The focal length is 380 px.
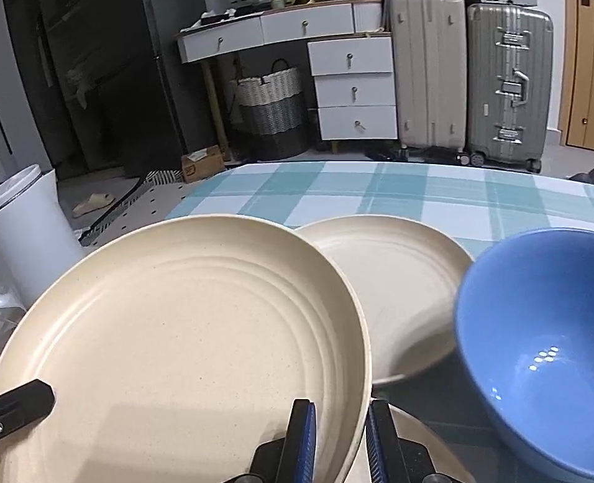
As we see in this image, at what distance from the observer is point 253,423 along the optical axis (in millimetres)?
134

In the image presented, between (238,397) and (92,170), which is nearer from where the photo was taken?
(238,397)

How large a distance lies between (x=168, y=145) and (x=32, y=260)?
1.76 m

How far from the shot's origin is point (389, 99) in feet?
5.56

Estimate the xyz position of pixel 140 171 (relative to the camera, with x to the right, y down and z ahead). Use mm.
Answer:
(-1046, -498, 2377)

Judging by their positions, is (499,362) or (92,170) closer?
(499,362)

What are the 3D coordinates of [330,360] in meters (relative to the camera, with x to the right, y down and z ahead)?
(0.013, 0.048, 0.148)

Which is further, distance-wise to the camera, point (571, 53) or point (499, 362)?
point (571, 53)

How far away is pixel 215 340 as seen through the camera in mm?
168

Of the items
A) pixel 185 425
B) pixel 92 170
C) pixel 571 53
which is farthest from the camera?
pixel 92 170

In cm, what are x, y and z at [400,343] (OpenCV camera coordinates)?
(7.9, 7.7, 27.4)

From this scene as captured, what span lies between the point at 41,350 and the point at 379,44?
1.76 metres

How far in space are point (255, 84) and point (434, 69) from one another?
864 mm

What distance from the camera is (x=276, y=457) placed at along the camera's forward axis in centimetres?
8.3

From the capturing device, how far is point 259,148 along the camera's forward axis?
6.851 ft

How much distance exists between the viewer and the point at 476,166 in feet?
5.53

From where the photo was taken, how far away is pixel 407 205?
17.89 inches

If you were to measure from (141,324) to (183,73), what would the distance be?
2161 mm

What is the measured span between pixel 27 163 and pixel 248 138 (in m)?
2.11

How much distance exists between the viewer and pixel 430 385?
24.1cm

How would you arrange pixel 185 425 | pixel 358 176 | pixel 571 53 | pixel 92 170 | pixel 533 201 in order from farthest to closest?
pixel 92 170 > pixel 571 53 > pixel 358 176 > pixel 533 201 > pixel 185 425

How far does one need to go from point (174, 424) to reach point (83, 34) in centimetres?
258.8

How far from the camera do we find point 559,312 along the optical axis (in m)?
0.22
